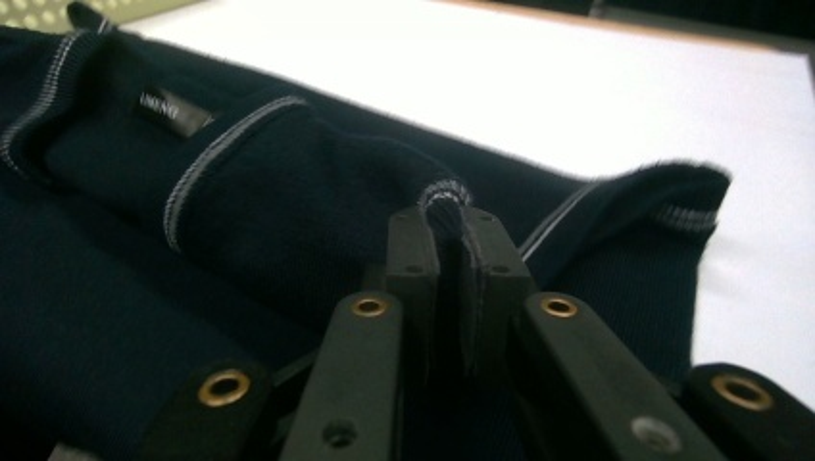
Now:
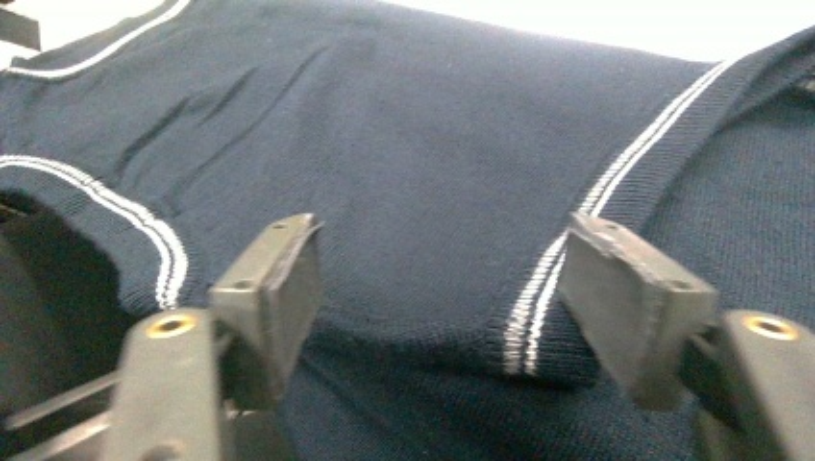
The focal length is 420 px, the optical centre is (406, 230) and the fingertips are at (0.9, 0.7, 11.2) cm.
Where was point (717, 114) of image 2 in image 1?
[584, 227]
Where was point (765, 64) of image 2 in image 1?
[616, 193]
